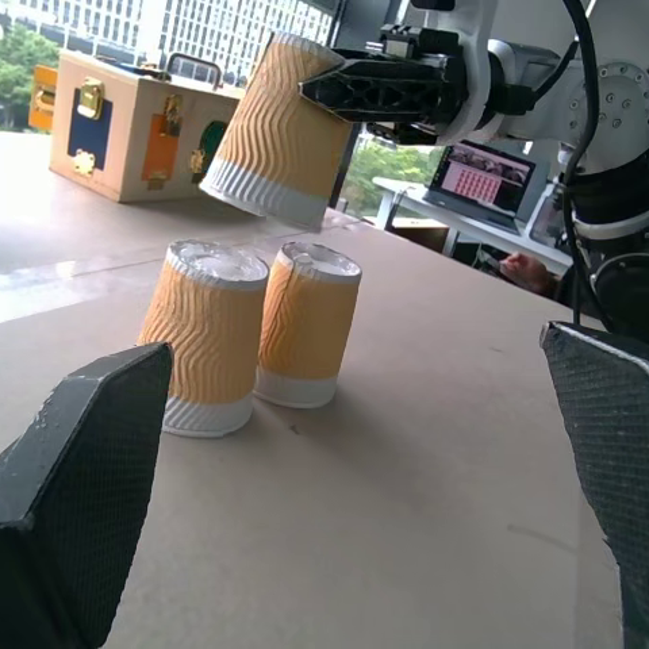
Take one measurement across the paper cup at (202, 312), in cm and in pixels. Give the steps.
True size ≈ 10.0 cm
Edge pixels: (187, 436), (211, 244)
Size in the image = √((211 − 187)² + (436 − 244)²) = 193 px
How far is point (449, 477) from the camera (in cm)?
30.3
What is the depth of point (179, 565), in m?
0.197
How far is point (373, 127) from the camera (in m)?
0.328
